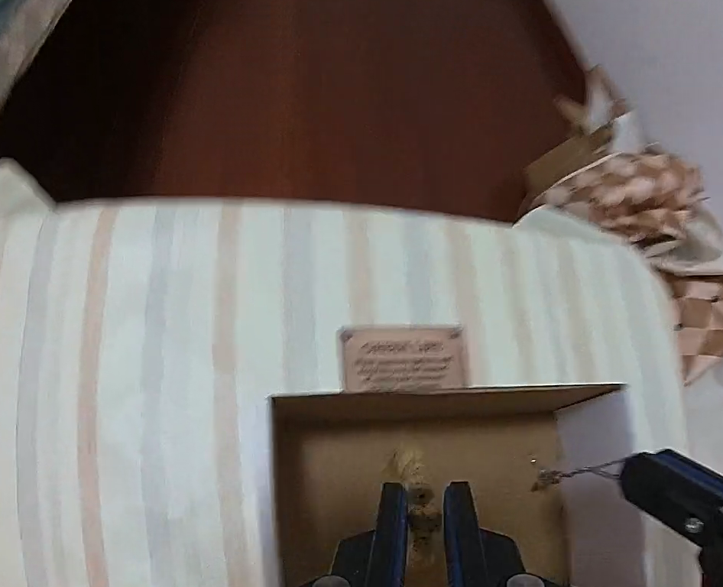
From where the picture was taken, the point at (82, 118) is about 83 centimetres away.
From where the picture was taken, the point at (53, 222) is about 26 centimetres away.
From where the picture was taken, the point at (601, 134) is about 73 centimetres away.
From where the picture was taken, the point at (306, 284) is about 27 centimetres away.
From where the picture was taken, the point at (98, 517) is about 20 centimetres away.
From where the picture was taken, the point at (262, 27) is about 101 centimetres away.
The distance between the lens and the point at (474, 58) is 110 centimetres.
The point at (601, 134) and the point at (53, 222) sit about 82 centimetres from each other.
